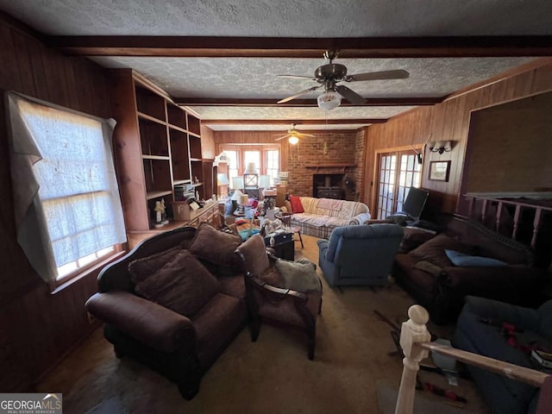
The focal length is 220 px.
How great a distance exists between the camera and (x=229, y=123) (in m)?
5.00

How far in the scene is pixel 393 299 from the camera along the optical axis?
2631 millimetres

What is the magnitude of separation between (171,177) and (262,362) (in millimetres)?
2604

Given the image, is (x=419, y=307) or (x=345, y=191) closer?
(x=419, y=307)

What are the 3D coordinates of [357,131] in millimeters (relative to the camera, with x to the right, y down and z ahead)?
(2418, -2238, 6465)

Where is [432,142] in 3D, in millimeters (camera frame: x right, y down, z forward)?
(2571, -1055, 3580)

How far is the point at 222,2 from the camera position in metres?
1.36

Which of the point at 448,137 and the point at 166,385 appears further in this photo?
the point at 448,137

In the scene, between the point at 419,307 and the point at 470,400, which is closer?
the point at 419,307

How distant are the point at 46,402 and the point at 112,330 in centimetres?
49

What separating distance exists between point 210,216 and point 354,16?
3.42m

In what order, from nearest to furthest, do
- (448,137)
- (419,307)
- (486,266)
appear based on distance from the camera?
1. (419,307)
2. (486,266)
3. (448,137)

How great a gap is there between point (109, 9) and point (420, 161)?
4437mm

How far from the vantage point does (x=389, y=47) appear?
1761 mm

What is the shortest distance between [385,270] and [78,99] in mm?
3708

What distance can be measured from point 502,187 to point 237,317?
12.9 ft

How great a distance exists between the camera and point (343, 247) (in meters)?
2.55

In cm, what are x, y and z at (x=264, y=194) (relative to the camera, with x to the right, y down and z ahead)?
(-31, -34, 589)

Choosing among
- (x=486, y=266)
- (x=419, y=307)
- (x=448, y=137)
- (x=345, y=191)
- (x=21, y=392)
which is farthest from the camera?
(x=345, y=191)

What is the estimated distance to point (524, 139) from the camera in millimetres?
2996

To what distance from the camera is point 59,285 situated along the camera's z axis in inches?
71.2

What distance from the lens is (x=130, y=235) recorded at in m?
2.60

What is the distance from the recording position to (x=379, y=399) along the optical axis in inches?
59.1
